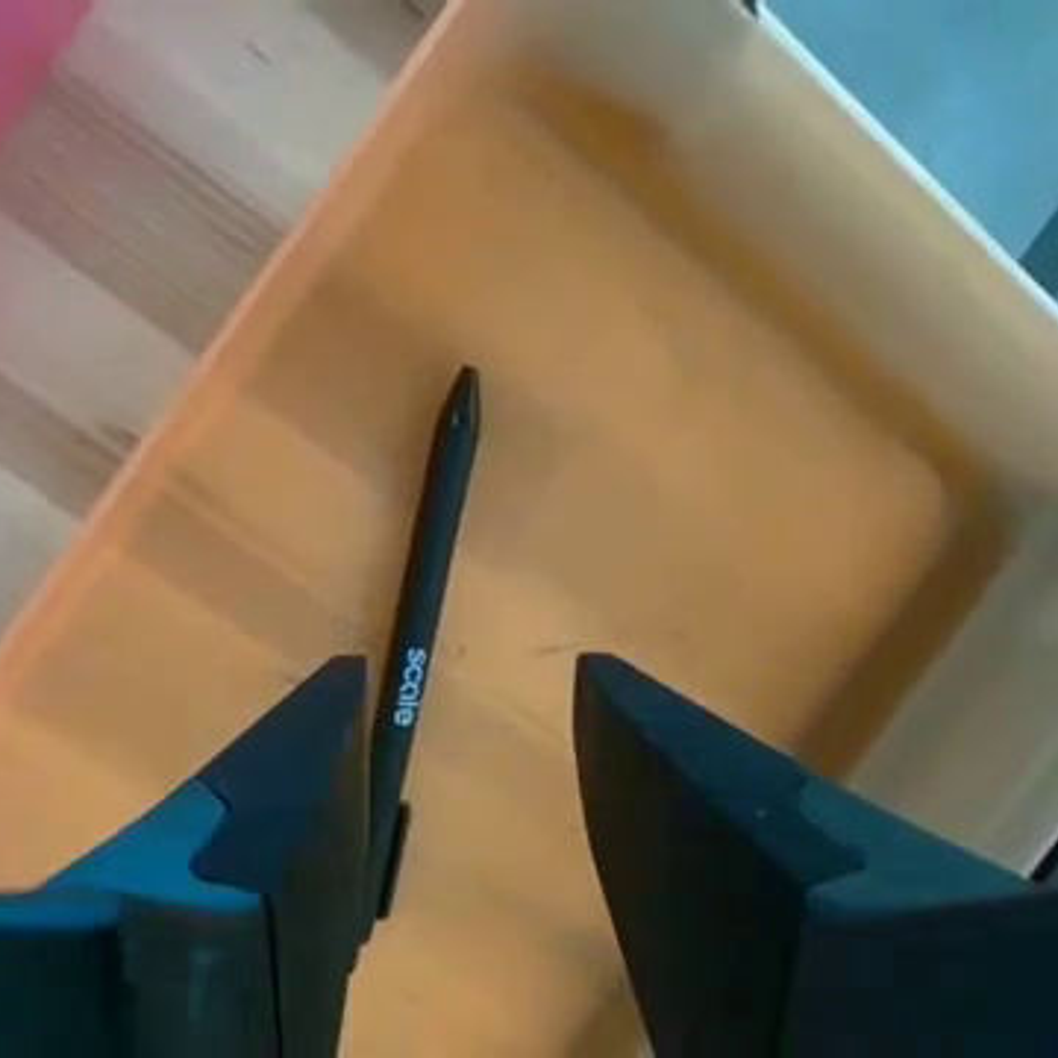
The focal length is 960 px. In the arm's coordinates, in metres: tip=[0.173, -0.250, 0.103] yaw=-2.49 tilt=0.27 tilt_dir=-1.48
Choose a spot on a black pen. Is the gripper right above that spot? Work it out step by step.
Black pen: pixel (421, 653)
Going straight down, the gripper lands at: (363, 548)
Error right in the image ~ 0.013 m
Error up in the image ~ -0.025 m
Image right, in the arm's axes = (cos(yaw), sin(yaw)) = (cos(-2.49), sin(-2.49)) = (-0.795, -0.606)
Image up, in the arm's axes = (-sin(yaw), cos(yaw)) = (0.606, -0.795)
Move = error right * image right + error up * image up = 0.013 * (-0.795, -0.606) + (-0.025) * (0.606, -0.795) = (-0.025, 0.012) m
Target = tip + move = (0.173, -0.250) + (-0.025, 0.012) = (0.148, -0.238) m
Distance to move = sqrt((-0.025)**2 + 0.012**2) = 0.028 m
Lined up (within 0.02 m)? 0.028 >= 0.02, so no
